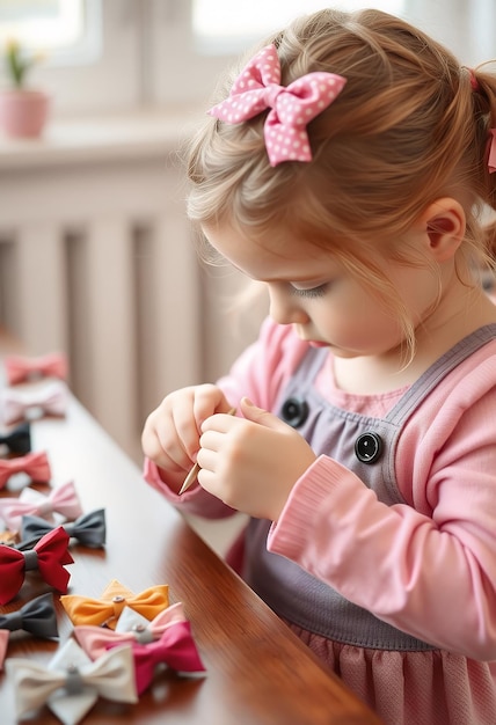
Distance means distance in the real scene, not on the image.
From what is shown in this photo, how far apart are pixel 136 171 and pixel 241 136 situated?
1018 mm

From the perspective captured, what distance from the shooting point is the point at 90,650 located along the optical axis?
0.66 meters

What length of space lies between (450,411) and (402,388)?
0.08 m

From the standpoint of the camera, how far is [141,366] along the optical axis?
74.9 inches

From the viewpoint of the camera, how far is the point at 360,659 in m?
0.88

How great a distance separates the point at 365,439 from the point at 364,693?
22 centimetres

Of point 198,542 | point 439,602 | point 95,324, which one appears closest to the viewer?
point 439,602

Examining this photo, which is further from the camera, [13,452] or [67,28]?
[67,28]

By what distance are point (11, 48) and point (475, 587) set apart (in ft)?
4.33

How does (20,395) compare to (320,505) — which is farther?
(20,395)

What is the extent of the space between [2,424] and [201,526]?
0.98 meters

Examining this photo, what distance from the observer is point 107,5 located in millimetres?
1873

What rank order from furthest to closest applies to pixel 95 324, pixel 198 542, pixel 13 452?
1. pixel 95 324
2. pixel 13 452
3. pixel 198 542

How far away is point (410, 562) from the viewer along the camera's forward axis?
726mm

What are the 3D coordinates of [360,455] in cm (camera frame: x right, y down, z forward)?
(10, 8, 88)

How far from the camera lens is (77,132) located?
5.86 feet

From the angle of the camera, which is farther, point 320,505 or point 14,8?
point 14,8

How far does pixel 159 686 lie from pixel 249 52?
540 millimetres

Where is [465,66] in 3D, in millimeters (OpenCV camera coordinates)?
(192, -262, 870)

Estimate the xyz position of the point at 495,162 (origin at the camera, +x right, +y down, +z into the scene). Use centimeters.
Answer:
(21, -17, 83)

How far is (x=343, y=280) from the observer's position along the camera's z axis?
2.62 feet

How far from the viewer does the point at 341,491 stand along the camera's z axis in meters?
0.74

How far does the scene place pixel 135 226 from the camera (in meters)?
1.83
